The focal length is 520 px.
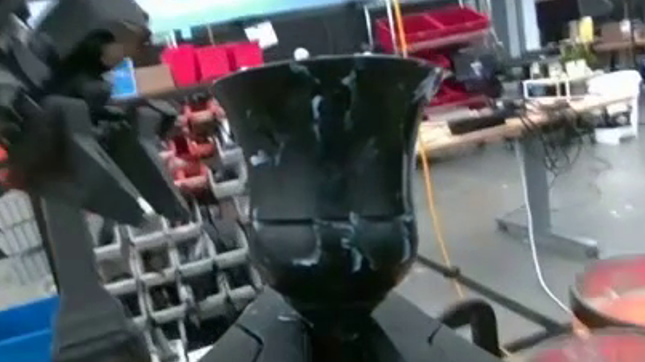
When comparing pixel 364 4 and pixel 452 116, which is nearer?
pixel 452 116

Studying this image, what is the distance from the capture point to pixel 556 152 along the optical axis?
290.4 centimetres

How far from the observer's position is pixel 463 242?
10.357 ft

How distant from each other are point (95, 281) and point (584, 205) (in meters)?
3.498

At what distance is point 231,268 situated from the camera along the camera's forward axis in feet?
6.968

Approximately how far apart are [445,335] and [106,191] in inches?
9.16

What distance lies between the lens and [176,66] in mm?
1985

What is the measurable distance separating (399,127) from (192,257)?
2.112m

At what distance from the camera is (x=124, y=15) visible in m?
0.297

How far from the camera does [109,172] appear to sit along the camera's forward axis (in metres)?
0.263

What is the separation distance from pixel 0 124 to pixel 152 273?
6.227 ft

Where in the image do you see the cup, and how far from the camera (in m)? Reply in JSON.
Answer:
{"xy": [336, 309], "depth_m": 0.079}

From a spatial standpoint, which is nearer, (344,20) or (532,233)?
(532,233)

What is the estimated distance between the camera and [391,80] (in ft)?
0.255

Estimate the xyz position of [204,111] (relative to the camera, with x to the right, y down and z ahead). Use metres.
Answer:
(-0.480, -0.280, 2.044)

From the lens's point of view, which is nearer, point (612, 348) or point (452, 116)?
point (612, 348)

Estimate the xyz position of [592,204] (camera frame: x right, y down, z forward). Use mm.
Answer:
(1683, 148, 3419)

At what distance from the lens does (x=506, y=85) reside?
3170 mm
